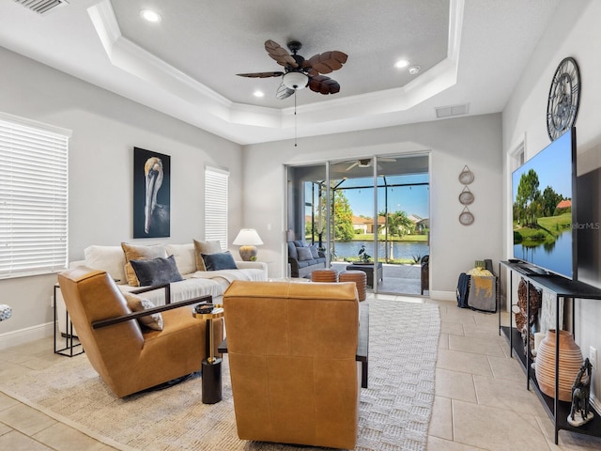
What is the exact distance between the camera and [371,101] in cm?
499

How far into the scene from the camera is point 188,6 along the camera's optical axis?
9.43 feet

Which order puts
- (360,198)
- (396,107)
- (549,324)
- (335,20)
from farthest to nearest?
(360,198) > (396,107) > (335,20) > (549,324)

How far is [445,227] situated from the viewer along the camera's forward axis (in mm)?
5133

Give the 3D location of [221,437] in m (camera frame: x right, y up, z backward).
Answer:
(-0.43, -1.15, -1.75)

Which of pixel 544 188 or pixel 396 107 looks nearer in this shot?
pixel 544 188

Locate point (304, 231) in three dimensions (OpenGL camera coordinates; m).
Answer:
(0.08, -0.12, -6.43)

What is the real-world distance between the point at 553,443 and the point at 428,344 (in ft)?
4.84

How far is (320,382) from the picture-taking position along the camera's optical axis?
1.43 meters

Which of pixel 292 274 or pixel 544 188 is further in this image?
pixel 292 274

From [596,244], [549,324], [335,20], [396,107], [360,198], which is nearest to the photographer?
[596,244]

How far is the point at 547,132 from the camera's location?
282 cm

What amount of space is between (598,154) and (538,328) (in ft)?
5.61

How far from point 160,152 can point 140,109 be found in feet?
2.07

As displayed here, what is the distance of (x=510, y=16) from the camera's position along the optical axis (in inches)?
104

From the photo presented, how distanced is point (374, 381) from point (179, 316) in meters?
1.57

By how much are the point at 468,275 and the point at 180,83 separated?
4.75 metres

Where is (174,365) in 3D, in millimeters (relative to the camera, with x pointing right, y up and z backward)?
(-884, -983, -2258)

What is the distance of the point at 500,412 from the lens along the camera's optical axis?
2.01 m

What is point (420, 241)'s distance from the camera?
538 cm

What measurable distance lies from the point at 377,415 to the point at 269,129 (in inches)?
186

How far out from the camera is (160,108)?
4648mm

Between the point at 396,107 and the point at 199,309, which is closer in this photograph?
the point at 199,309
